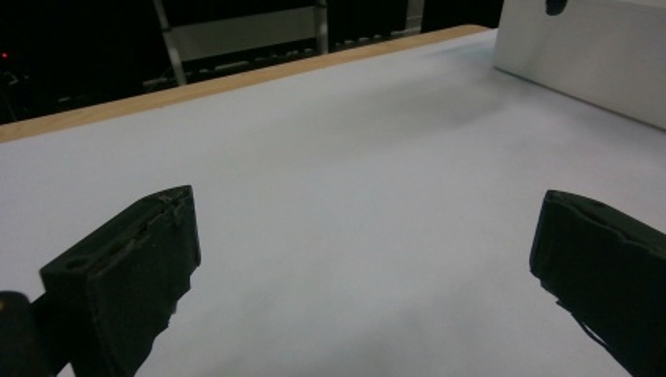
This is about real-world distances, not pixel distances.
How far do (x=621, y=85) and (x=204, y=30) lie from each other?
62.89 inches

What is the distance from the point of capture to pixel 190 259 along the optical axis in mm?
85

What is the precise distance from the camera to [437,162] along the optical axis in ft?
0.91

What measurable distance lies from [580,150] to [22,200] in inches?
17.38

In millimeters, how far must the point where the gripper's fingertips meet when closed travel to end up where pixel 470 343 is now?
101

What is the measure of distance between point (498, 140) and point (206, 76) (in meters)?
2.03

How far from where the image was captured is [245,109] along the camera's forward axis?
1.161 feet

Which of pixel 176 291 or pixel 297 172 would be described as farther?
pixel 297 172

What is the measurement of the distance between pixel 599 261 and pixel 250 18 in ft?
5.85

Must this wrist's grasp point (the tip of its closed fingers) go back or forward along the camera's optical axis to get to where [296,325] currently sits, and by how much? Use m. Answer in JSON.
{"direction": "forward", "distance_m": 0.058}

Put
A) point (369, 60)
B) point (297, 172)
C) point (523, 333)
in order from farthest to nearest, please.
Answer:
point (369, 60) > point (297, 172) > point (523, 333)

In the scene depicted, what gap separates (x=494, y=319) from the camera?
0.564 feet

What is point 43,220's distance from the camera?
0.758ft

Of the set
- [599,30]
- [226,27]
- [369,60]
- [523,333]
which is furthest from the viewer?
[226,27]

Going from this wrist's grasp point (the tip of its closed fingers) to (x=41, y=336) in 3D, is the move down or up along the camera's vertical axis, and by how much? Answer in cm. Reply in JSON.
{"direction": "down", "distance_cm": 1.7}

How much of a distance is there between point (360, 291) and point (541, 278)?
11.1 centimetres

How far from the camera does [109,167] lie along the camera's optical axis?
0.28 m

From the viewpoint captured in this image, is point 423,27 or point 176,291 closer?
point 176,291

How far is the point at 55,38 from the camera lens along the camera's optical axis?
4.724 feet

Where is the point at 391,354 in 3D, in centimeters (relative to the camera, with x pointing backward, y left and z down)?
(-16.0, -2.8, 7.8)

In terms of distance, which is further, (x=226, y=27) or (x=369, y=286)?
(x=226, y=27)

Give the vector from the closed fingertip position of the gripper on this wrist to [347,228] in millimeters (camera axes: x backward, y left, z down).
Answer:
(-109, 0, 18)

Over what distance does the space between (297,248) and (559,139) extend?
10.12 inches

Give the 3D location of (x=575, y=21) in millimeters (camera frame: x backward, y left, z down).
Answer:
(-333, -239, -165)

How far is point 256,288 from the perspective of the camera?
188mm

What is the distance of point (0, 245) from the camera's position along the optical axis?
214mm

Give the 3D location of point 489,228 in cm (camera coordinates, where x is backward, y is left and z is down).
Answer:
(-22.0, -10.1, 2.6)
